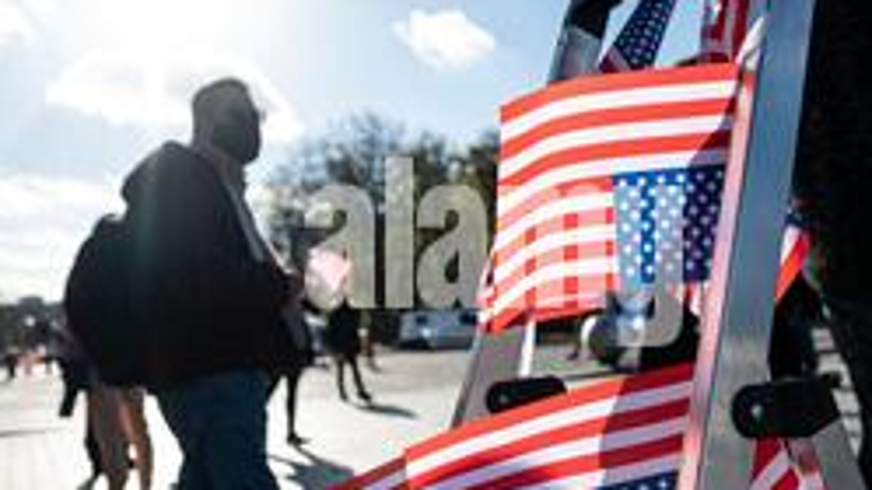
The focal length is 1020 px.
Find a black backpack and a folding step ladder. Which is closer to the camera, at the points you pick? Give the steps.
Black backpack: pixel (110, 302), depth ≈ 258.1 cm
Folding step ladder: pixel (726, 383), depth ≈ 99.8 cm
Comparison: 99.8 < 258.1
Closer to the camera: folding step ladder
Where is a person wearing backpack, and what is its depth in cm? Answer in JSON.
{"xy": [215, 383], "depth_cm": 250.4}
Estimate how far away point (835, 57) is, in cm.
168.0
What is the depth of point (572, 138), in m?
1.198
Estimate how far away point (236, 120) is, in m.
2.656
